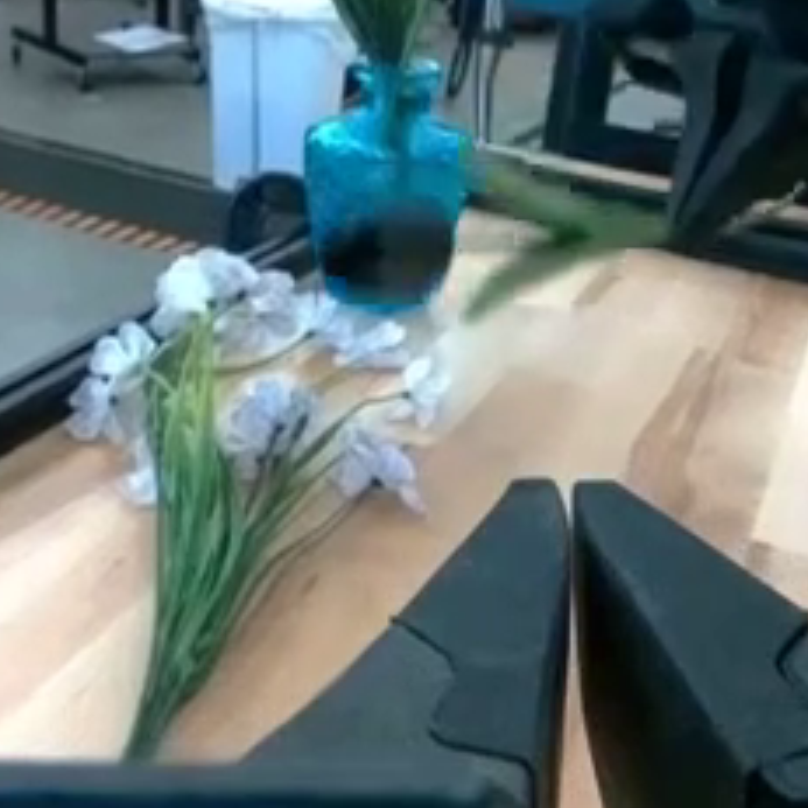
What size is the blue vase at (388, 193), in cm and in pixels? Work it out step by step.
Physical size ≈ 12.7 cm
Opposite edges: (388, 68), (388, 313)
Size in the image = 313 - 68 = 245 px
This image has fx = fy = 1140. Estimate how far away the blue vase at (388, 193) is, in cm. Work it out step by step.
Depth = focal length × physical size / size in the image = 1140 × 12.7 / 245 = 59.1 cm
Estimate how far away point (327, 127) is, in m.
0.591
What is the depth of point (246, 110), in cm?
335.7
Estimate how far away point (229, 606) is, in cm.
36.2
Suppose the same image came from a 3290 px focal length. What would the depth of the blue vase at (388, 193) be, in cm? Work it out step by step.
Depth = focal length × physical size / size in the image = 3290 × 12.7 / 245 = 170.5 cm
